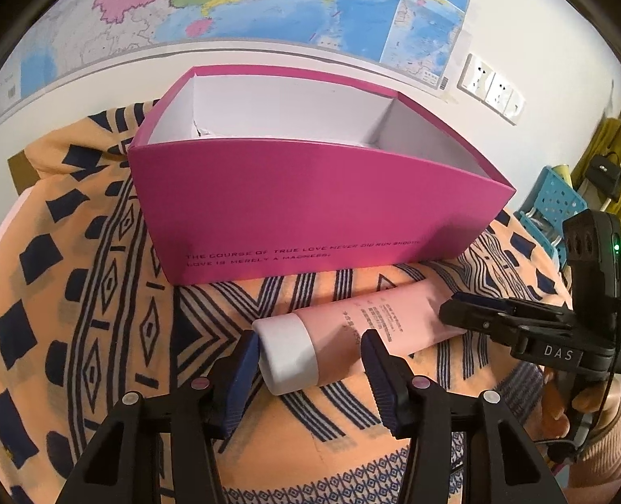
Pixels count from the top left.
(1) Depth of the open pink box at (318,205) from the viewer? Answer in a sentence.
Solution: From the look of it, the open pink box at (318,205) is 5.2 in from the camera.
